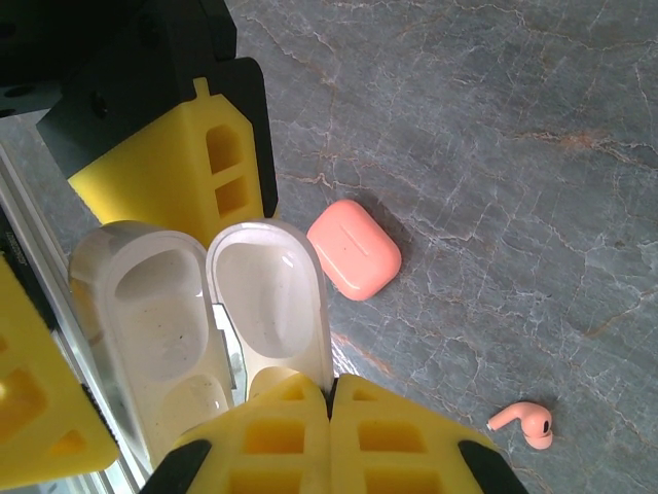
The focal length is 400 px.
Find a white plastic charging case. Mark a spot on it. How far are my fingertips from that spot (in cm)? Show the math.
Where the fingertips would meet: at (334, 394), depth ≈ 9.3 cm
White plastic charging case: at (154, 316), depth ≈ 8.1 cm
Forward = object depth - fingertip depth = 8.1 - 9.3 = -1.2 cm
Right of the fingertips ≈ -3.7 cm
Down from the fingertips ≈ -2.0 cm
Straight-line distance = √(forward² + right² + down²) = √((-1.2)² + (-3.7)² + (-2.0)²) = 4.4 cm
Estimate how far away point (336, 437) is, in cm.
6.4
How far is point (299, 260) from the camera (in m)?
0.074
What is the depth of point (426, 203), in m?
0.244
